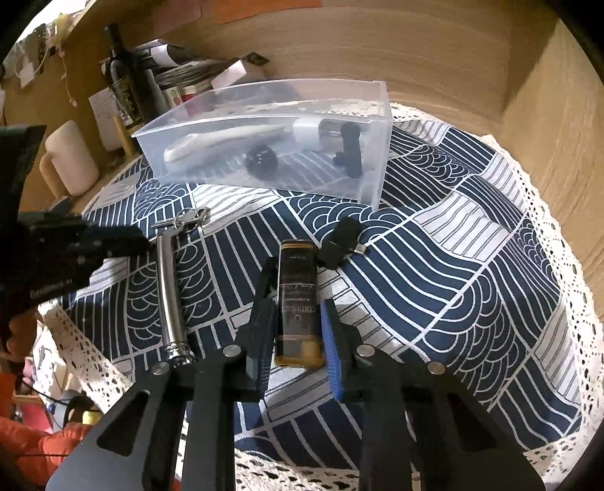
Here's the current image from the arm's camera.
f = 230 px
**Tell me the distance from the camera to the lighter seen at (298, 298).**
Roughly 12.0 centimetres.

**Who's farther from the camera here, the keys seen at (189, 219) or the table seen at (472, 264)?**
The keys.

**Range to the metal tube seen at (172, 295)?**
Roughly 13.3 centimetres.

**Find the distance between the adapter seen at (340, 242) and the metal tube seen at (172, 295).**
Roughly 11.8 centimetres.

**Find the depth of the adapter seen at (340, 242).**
Roughly 15.7 centimetres.

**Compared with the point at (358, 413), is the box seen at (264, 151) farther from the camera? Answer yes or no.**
Yes.

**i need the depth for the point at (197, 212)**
Roughly 19.5 centimetres.

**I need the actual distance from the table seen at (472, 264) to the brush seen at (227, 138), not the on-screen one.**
Roughly 20.6 centimetres.

